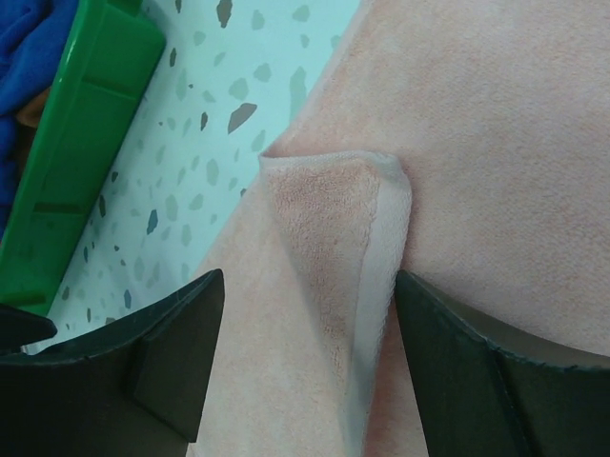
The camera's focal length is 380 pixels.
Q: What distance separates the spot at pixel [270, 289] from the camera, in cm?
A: 21.5 centimeters.
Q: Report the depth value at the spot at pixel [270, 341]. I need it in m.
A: 0.215 meters.
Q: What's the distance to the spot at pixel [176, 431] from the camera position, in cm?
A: 9.6 centimeters.
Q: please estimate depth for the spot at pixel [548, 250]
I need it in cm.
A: 13.5 centimeters.
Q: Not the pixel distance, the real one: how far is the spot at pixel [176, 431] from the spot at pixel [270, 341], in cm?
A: 11.9 centimeters.
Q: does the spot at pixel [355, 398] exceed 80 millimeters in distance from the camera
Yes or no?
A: Yes.
